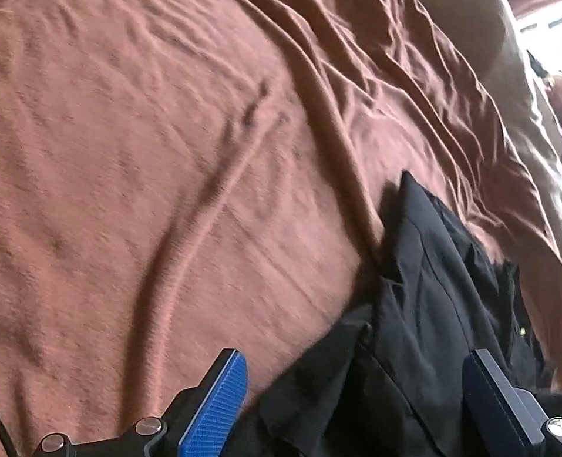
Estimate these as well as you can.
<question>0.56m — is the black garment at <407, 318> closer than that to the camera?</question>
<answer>yes</answer>
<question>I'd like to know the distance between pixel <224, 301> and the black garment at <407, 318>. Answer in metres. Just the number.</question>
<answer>0.136</answer>
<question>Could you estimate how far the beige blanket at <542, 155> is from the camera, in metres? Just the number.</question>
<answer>0.720</answer>
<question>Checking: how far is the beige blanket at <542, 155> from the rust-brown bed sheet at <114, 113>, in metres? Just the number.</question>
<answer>0.924</answer>
